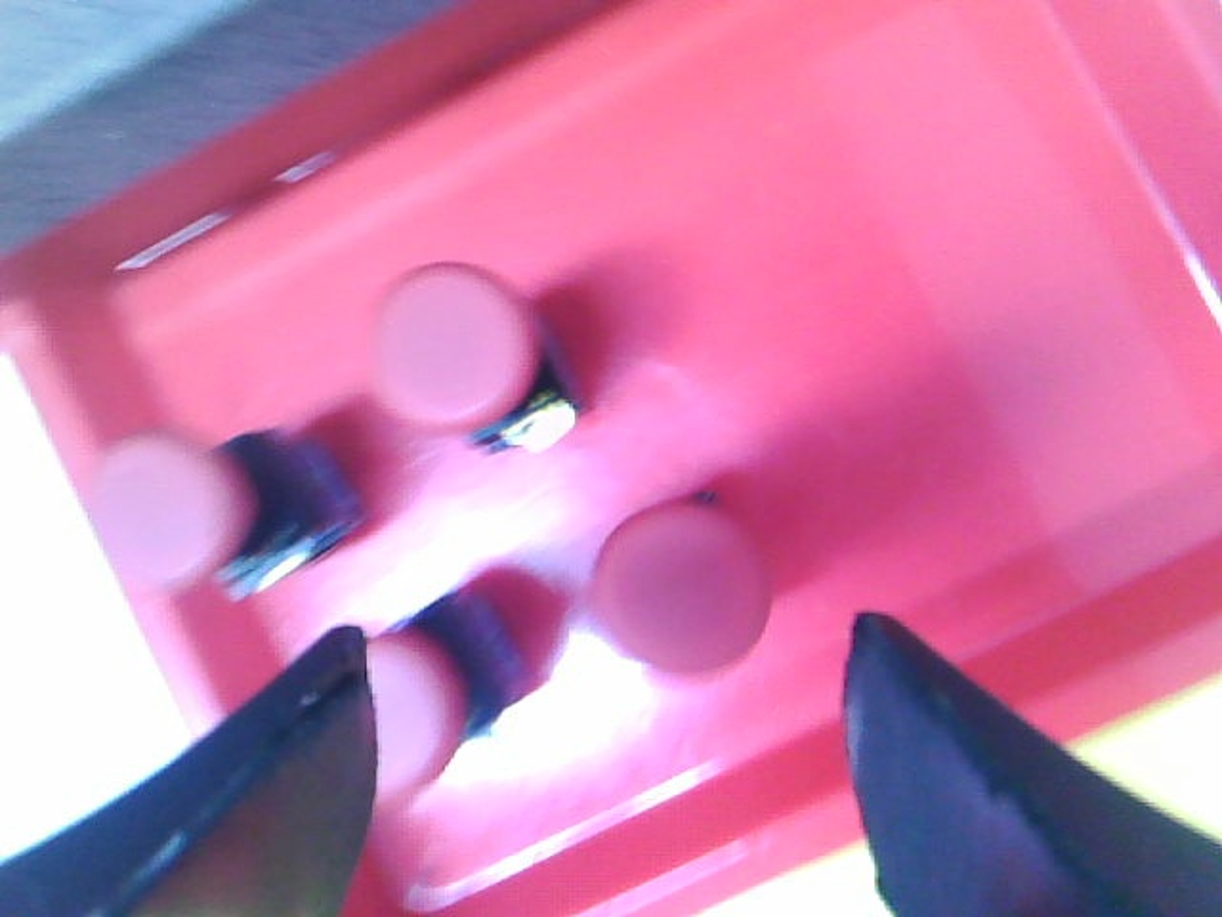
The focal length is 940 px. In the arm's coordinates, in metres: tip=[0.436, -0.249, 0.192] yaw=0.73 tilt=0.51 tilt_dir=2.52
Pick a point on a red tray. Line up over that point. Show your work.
Red tray: at (867, 266)
Going straight down, the gripper lands at: (673, 640)
Gap right in the image ~ 0.055 m
Gap up in the image ~ 0.100 m
Image right, in the arm's axes = (cos(yaw), sin(yaw)) = (cos(0.73), sin(0.73)) = (0.745, 0.667)
Image up, in the arm's axes = (-sin(yaw), cos(yaw)) = (-0.667, 0.745)
Move = gap right * image right + gap up * image up = 0.055 * (0.745, 0.667) + 0.100 * (-0.667, 0.745) = (-0.026, 0.111) m
Goal = tip + move = (0.436, -0.249) + (-0.026, 0.111) = (0.410, -0.138) m
Distance to move = sqrt((-0.026)**2 + 0.111**2) = 0.114 m
Already lined up (within 0.02 m)? 0.114 >= 0.02, so no
